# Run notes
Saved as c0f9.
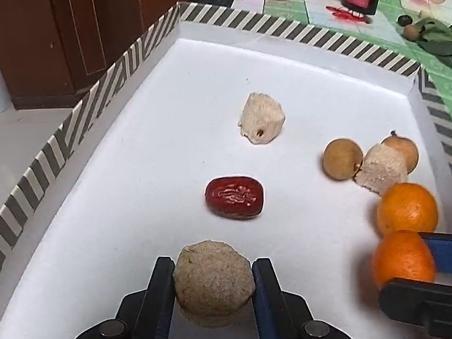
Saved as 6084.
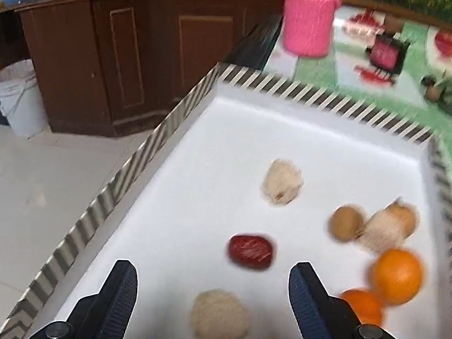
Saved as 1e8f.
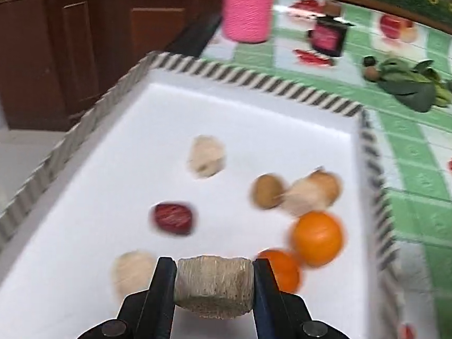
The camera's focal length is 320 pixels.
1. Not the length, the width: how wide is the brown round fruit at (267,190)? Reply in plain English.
About 22 mm, judging by the image.
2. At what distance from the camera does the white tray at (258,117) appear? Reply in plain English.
It's about 308 mm away.
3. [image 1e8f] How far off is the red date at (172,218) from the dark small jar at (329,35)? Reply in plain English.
Estimated: 424 mm.
